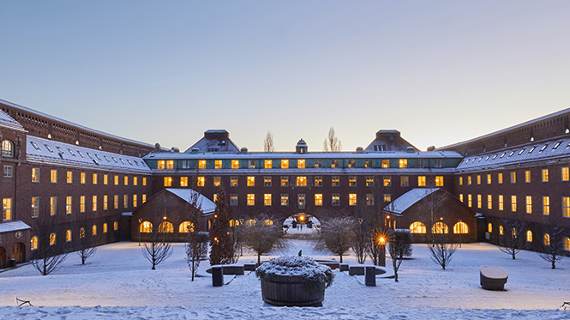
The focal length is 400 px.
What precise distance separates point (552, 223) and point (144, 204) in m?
41.7

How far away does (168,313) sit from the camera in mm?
10485

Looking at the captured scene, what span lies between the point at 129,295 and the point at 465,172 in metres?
46.1

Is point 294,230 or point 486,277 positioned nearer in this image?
point 486,277

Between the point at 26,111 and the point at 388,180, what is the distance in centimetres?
4271

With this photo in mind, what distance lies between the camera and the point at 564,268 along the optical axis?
26384mm

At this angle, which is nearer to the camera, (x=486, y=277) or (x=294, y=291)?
(x=294, y=291)

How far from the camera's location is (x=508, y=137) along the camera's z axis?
153ft

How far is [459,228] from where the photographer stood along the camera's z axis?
45650 millimetres

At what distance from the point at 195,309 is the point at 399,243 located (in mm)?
24417

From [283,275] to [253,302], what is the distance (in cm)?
336

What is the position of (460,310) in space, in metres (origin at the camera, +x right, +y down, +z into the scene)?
(4.95, 4.22, 11.23)

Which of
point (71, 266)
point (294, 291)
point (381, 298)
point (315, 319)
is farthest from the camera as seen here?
point (71, 266)

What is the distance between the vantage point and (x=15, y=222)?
32087mm

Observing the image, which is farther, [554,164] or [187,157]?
[187,157]

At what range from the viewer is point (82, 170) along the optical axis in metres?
42.4

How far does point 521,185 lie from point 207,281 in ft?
112

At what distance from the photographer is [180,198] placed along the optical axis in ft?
152

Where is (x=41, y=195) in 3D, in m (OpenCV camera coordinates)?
(-21.44, 3.09, 35.96)

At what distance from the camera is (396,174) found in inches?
2156

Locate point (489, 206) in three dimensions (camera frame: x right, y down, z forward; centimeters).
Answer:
(2376, 538, 4611)

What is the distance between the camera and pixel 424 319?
10.3 m

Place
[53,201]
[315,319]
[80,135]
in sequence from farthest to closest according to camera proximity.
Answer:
[80,135]
[53,201]
[315,319]
